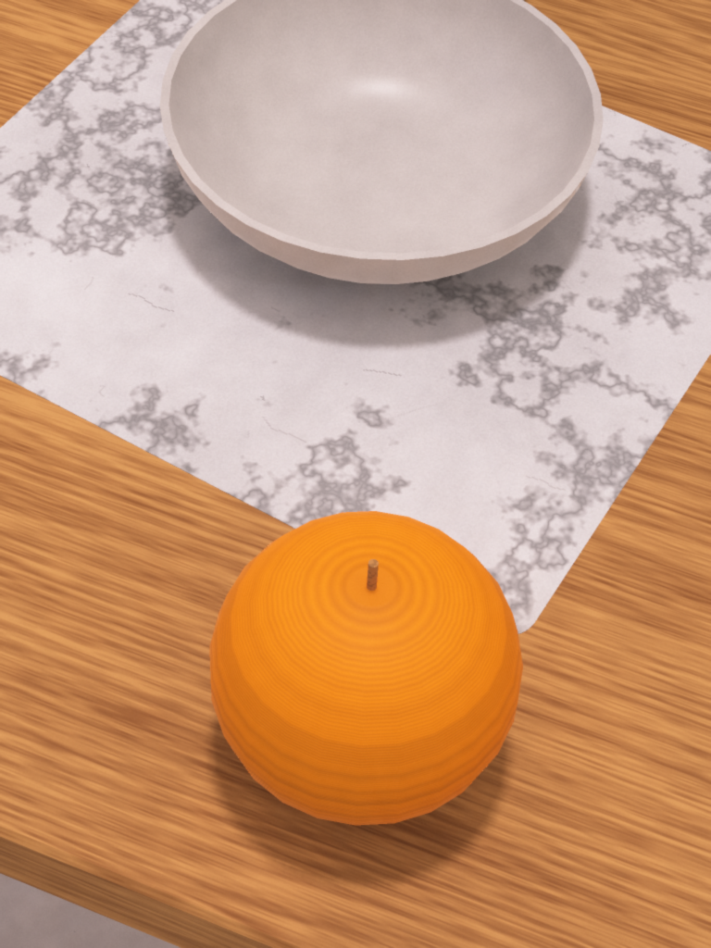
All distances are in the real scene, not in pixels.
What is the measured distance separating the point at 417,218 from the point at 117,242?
0.103 metres

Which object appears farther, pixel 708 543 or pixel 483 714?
pixel 708 543

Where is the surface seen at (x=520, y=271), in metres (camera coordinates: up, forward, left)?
(0.069, 0.629, -0.056)

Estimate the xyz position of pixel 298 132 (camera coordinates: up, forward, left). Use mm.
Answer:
(122, 661, 20)

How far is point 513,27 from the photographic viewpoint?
25.82 inches

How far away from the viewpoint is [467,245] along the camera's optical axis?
0.577 meters

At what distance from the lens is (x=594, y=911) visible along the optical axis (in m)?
0.488

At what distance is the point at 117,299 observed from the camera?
615 millimetres

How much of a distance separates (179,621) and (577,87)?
0.780ft

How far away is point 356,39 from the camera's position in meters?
0.671

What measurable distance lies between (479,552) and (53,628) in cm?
12.9

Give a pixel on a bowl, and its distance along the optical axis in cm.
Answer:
(381,130), 66.3 cm

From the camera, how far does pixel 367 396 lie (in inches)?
23.34

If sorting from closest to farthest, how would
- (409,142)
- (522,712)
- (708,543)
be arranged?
1. (522,712)
2. (708,543)
3. (409,142)

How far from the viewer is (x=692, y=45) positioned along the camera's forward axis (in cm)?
70.5

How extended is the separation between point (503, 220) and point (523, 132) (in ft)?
0.134

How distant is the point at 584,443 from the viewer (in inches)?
23.00
